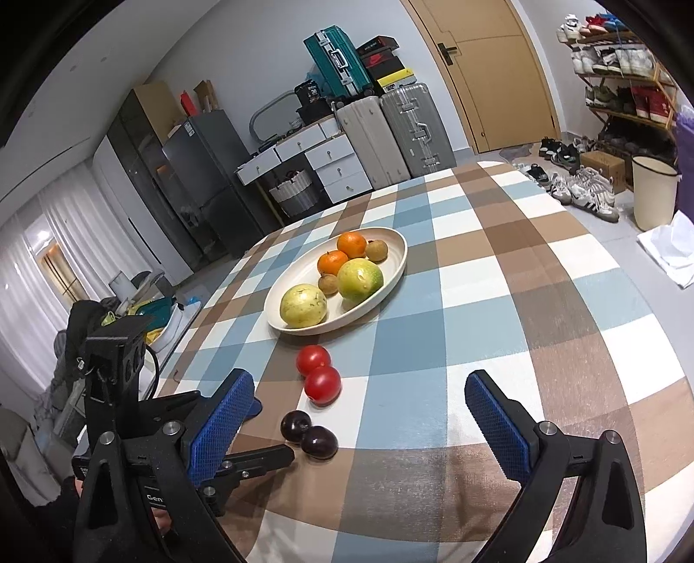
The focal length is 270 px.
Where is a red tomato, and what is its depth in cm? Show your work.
Pixel: (312, 356)
Endpoints: (296, 366), (327, 351)
Apparent span = sqrt((327 - 296)^2 + (366 - 351)^2) = 34 px
Physical span: about 3.1 cm
Distance from the camera = focal length * physical span / apparent span = 270 * 3.1 / 34 = 24.6 cm
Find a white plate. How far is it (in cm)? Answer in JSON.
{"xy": [302, 270], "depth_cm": 39.7}
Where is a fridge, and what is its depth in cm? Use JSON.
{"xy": [206, 151], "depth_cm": 172.0}
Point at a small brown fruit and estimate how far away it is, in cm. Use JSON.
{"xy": [377, 249], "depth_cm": 32.7}
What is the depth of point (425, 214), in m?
0.403
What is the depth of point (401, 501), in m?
0.129
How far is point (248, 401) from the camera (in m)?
0.104
